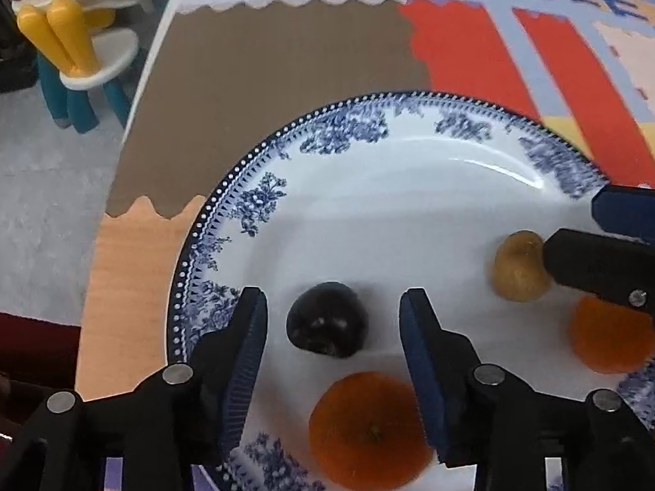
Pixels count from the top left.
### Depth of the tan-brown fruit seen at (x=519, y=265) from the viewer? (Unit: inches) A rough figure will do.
From the viewpoint of this photo, the tan-brown fruit seen at (x=519, y=265) is 6in away.

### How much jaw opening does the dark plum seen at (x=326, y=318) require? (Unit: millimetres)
The width of the dark plum seen at (x=326, y=318) is 28mm.

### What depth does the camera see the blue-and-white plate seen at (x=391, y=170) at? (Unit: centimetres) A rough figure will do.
Along the camera's viewing axis, the blue-and-white plate seen at (x=391, y=170) is 19cm out.

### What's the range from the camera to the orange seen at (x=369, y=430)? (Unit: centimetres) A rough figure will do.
The z-distance from the camera to the orange seen at (x=369, y=430) is 10cm.

